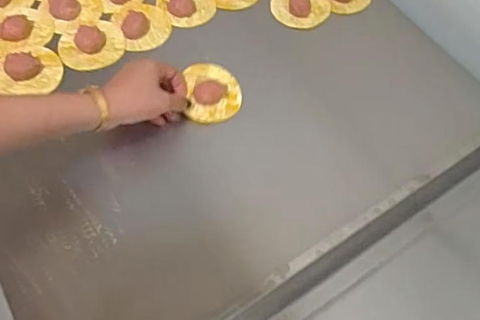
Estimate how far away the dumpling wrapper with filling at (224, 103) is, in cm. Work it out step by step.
Opposite edges: (211, 63), (211, 124)
Physical size ≈ 7.5 cm
Size in pixels = 124 − 63 = 61 px
Focal length ≈ 500 px
Distance from the camera = focal length × physical size / size in pixels = 500 × 7.5 / 61 = 61.5 cm
